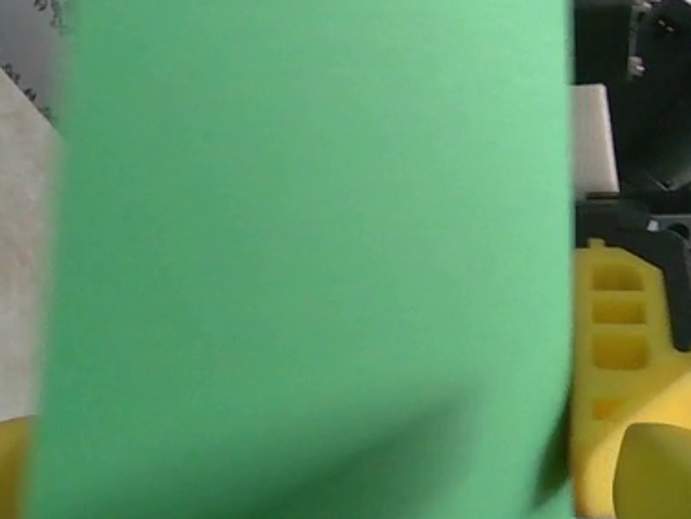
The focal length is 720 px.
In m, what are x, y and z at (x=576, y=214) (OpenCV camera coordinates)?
(0.060, -0.012, 0.188)

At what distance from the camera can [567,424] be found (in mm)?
139

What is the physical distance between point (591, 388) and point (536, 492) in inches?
1.04

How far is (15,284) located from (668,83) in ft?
1.456

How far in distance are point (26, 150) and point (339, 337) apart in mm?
622

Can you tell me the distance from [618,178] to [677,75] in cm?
4.0

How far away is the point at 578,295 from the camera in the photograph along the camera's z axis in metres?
0.166

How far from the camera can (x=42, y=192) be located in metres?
0.606

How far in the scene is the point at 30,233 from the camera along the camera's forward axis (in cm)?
56.0

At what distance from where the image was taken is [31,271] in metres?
0.533

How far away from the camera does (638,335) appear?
0.500 feet

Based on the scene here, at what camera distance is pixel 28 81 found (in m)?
0.749

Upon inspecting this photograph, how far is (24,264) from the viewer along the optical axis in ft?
1.743

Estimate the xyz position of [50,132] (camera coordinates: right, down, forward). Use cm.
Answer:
(-28.2, -12.2, 67.5)

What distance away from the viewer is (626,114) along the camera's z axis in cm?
25.4

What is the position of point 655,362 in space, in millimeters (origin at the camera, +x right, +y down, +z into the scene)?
(62, 20, 146)

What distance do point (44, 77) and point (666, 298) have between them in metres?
0.734
